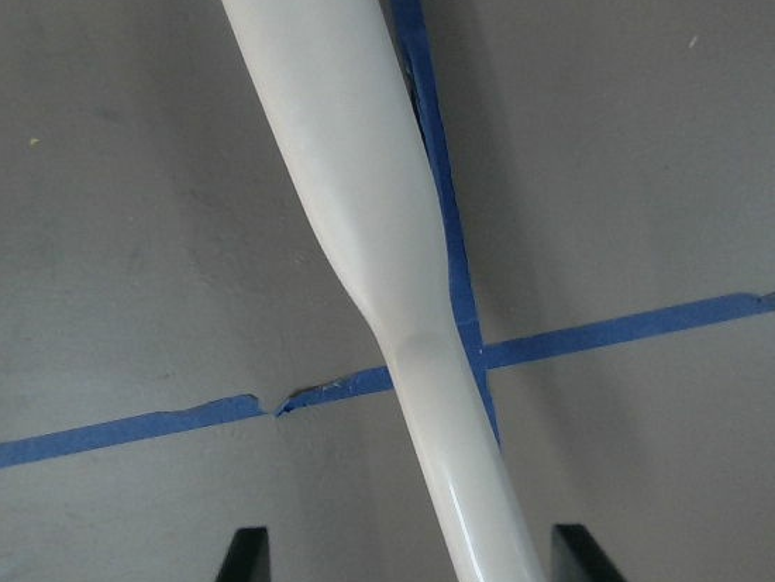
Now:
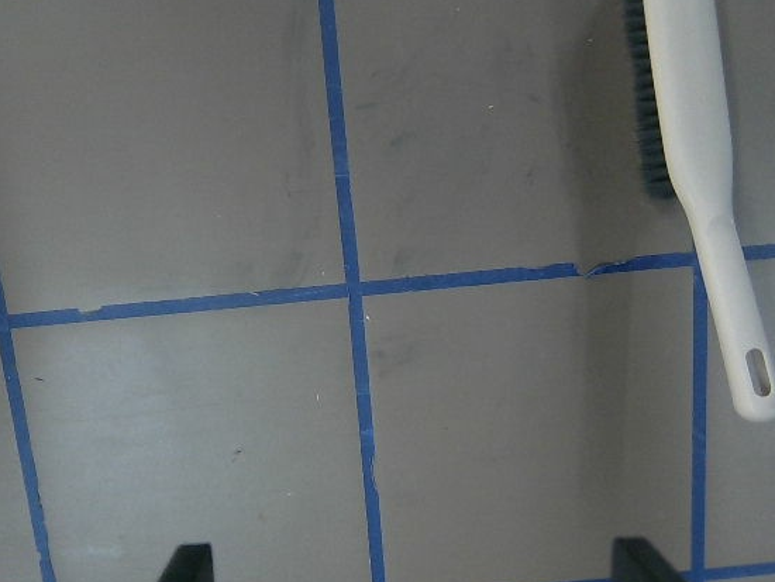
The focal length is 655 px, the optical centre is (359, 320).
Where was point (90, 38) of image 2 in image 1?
out of view
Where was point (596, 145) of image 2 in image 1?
[244, 188]
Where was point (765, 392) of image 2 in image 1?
out of view
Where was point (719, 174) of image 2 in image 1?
[409, 248]
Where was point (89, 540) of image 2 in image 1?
out of view
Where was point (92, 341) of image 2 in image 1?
out of view
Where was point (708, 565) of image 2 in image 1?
out of view
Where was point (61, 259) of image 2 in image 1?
out of view
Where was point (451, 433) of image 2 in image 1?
out of view
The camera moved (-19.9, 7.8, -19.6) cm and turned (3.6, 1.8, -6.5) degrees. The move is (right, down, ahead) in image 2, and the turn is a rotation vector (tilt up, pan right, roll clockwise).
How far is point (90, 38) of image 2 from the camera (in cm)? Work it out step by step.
Same point in image 1: out of view, so can't triangulate
Depth ≈ 41.5 cm
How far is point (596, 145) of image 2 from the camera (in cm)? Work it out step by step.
Same point in image 1: (244, 188)
Lens distortion: small
Corrected for the turn = (244, 188) rotated by (-3.6, -1.8, 6.5) degrees = (237, 216)
Shift in x = 237 - 596 = -359 px
Pixels from centre = 237 - 359 = -122 px
Depth = (focal length · move right - pixels from centre · move ahead) / shift = (655 · (-19.9) - (-122) · (-19.6)) / (-359) = (-13034.5 - 2391.2) / (-359) = -15425.7 / (-359) = 43.0 cm
